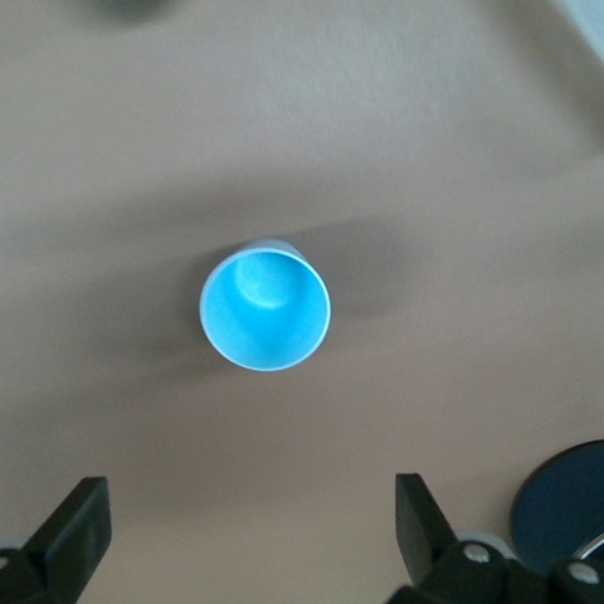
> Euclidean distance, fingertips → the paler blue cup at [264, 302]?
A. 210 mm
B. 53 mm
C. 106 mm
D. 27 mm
A
